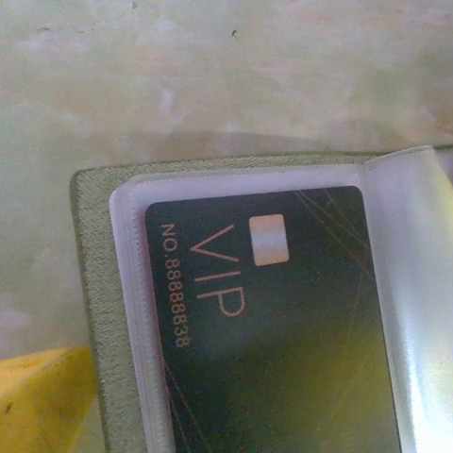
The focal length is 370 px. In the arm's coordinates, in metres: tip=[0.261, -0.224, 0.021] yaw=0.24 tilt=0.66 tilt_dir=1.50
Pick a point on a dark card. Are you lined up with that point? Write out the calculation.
Dark card: pixel (280, 349)
Where the gripper would land, going straight down: (275, 342)
Error right in the picture ≈ 0.000 m
Error up in the picture ≈ 0.000 m
Picture right, in the arm's axes = (cos(yaw), sin(yaw)) = (cos(0.24), sin(0.24)) = (0.971, 0.238)
Picture up, in the arm's axes = (-sin(yaw), cos(yaw)) = (-0.238, 0.971)
Move = error right × picture right + error up × picture up = 0.000 × (0.971, 0.238) + 0.000 × (-0.238, 0.971) = (0.000, 0.000) m
Target = tip + move = (0.261, -0.224) + (0.000, 0.000) = (0.261, -0.224) m
Length of the move = √(0.000² + 0.000²) = 0.000 m
Lined up (within 0.02 m)? 0.000 < 0.02, so yes
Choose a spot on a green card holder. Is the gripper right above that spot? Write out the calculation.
Green card holder: pixel (106, 311)
Where the gripper would land, going straight down: (275, 342)
Error right in the picture ≈ -0.040 m
Error up in the picture ≈ 0.009 m
Picture right, in the arm's axes = (cos(yaw), sin(yaw)) = (cos(0.24), sin(0.24)) = (0.971, 0.238)
Picture up, in the arm's axes = (-sin(yaw), cos(yaw)) = (-0.238, 0.971)
Move = error right × picture right + error up × picture up = -0.040 × (0.971, 0.238) + 0.009 × (-0.238, 0.971) = (-0.041, -0.001) m
Target = tip + move = (0.261, -0.224) + (-0.041, -0.001) = (0.220, -0.225) m
Length of the move = √((-0.041)² + (-0.001)²) = 0.041 m
Lined up (within 0.02 m)? 0.041 ≥ 0.02, so no
